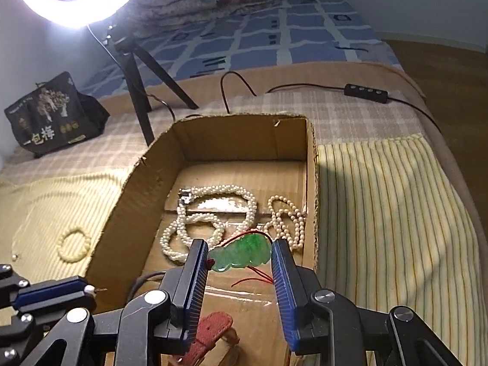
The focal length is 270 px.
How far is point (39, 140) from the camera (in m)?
0.460
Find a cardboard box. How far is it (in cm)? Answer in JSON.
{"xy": [265, 155], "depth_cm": 30.6}
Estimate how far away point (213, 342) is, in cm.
13.9
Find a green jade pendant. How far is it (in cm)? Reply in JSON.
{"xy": [248, 250], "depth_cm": 12.3}
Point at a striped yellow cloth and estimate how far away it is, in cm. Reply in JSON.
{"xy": [396, 231], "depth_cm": 21.1}
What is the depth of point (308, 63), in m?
0.472
